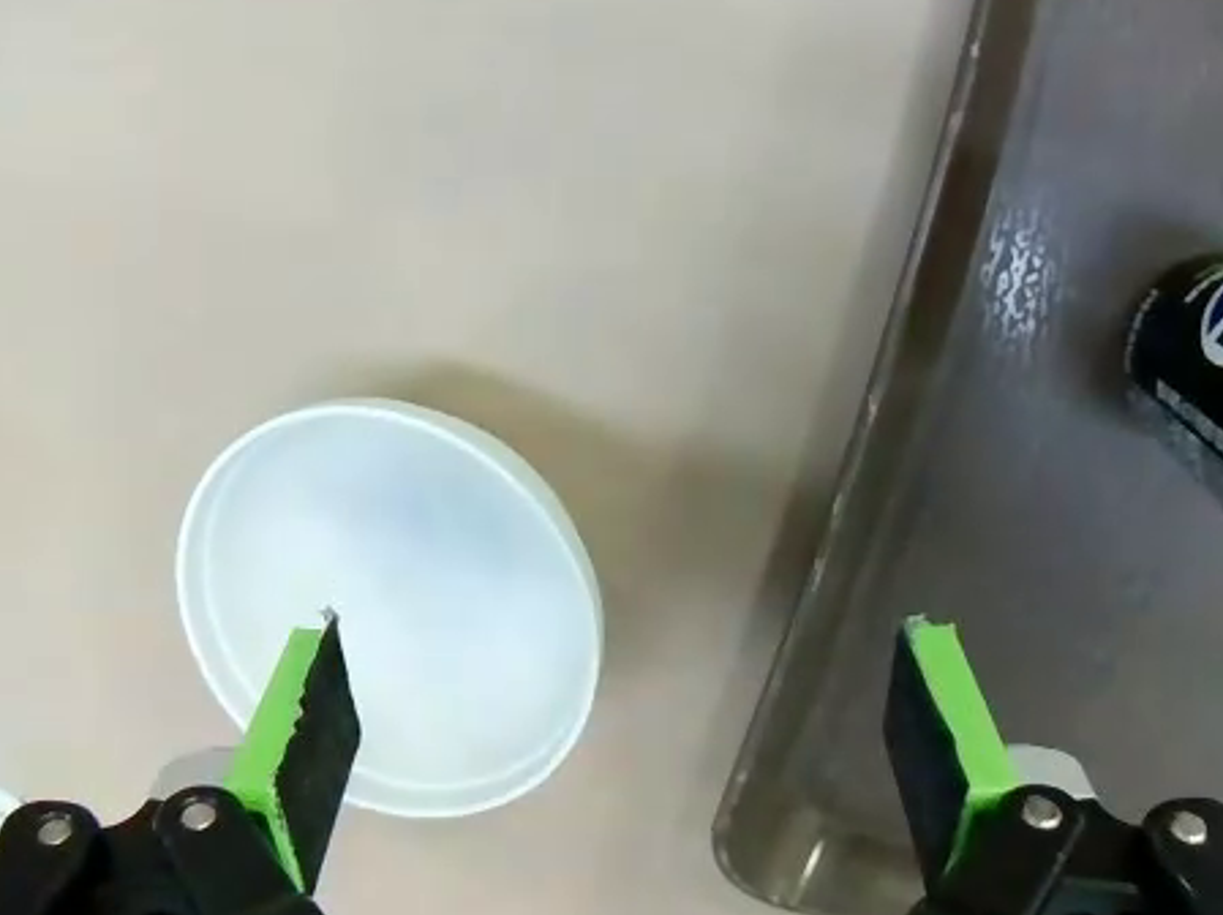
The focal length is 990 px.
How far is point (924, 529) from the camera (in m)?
0.247
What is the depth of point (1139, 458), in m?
0.232
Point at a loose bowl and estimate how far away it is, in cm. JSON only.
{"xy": [390, 611], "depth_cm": 28.4}
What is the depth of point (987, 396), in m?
0.236
